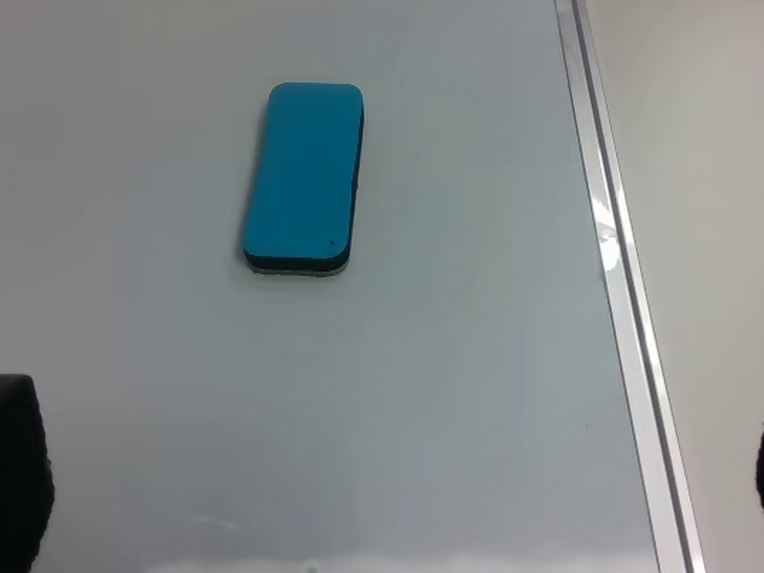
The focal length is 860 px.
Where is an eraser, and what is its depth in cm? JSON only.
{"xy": [302, 178], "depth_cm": 42.8}
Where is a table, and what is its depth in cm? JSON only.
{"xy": [729, 174], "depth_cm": 46.0}
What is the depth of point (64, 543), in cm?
35.4
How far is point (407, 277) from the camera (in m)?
0.423
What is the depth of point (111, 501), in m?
0.364
